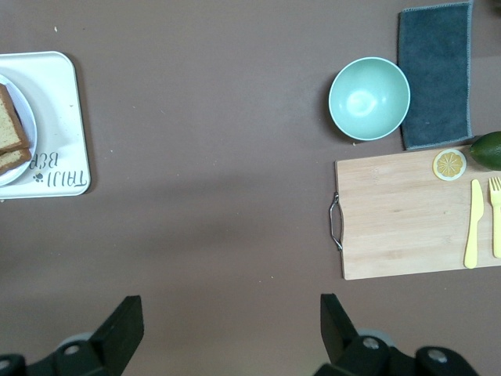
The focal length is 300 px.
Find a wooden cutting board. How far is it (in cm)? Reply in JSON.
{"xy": [405, 217], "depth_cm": 56.8}
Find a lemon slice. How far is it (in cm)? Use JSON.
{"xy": [449, 162], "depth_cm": 54.7}
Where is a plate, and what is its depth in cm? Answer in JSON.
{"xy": [21, 105], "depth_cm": 56.0}
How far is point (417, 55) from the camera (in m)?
0.53
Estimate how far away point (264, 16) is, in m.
0.53
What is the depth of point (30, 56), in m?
0.55
